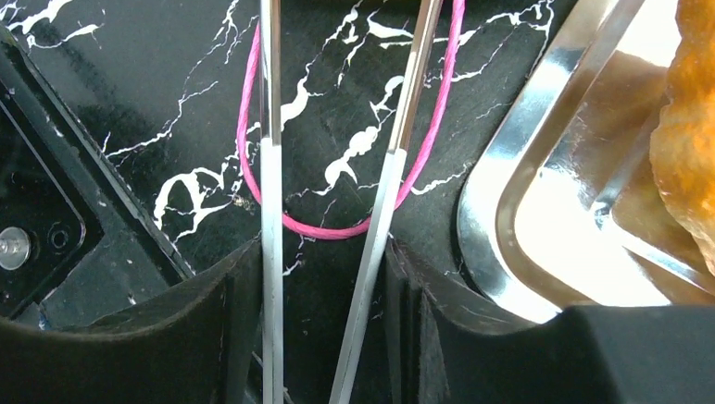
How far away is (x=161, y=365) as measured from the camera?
5.8cm

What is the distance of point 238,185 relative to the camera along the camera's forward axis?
0.17 meters

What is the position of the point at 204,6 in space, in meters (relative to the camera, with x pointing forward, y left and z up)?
(0.180, 0.070, 0.089)

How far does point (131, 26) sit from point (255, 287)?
14.9 cm

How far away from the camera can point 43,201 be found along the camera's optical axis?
0.18 m

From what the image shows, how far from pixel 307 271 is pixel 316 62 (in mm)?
86

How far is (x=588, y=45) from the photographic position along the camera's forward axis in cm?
13.8

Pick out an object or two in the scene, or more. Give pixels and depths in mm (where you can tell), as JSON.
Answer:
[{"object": "orange-brown fake bread", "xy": [697, 114], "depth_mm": 103}, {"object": "metal tray", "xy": [517, 215], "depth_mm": 145}, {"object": "pink cord handle", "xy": [339, 234]}]

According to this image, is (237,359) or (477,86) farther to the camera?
(477,86)

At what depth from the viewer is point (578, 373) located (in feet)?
0.11

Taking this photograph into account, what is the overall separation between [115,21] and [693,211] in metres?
0.24

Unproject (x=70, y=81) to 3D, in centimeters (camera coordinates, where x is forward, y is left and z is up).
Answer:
(19.0, 14.0, 5.9)

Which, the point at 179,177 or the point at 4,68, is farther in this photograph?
the point at 4,68

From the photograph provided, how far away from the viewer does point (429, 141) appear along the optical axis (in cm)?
15.5

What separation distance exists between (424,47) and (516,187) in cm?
6.4

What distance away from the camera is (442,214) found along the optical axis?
15.2 cm

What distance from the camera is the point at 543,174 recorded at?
0.14 m

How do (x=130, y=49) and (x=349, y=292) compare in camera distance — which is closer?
(x=349, y=292)
